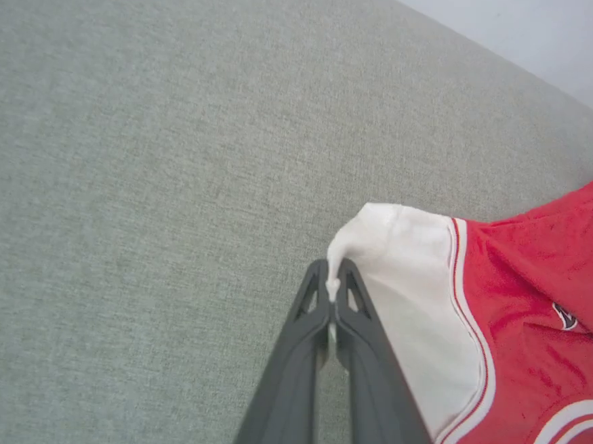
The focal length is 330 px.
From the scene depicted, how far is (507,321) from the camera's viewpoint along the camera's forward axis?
20.2cm

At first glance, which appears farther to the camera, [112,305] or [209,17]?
[209,17]

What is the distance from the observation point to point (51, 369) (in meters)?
0.156

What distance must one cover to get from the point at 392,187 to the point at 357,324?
16.7cm

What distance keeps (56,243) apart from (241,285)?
0.089 metres

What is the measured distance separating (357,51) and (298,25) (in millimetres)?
53

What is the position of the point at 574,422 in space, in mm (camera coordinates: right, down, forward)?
(188, 137, 188)

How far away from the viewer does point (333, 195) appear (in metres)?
0.213

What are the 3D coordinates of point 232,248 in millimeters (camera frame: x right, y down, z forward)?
(-34, 15, 187)

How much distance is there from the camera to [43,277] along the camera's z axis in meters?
0.166

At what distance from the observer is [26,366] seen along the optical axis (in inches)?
6.08

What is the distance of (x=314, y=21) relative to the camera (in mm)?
292

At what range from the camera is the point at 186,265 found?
18.0cm

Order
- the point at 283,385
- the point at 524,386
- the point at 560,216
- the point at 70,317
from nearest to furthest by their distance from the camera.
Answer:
the point at 283,385 < the point at 70,317 < the point at 524,386 < the point at 560,216

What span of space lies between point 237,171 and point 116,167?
62 millimetres

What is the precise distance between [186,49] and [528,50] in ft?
1.956

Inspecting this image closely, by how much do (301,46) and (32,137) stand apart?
0.187m

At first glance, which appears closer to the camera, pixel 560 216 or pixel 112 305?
pixel 112 305

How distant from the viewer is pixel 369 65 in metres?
0.281

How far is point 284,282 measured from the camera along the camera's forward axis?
187 millimetres

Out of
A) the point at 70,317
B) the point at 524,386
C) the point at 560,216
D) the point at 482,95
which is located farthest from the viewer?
the point at 482,95

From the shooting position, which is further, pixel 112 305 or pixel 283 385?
pixel 112 305

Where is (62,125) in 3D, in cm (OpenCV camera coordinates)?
(-12.4, -5.1, 19.4)
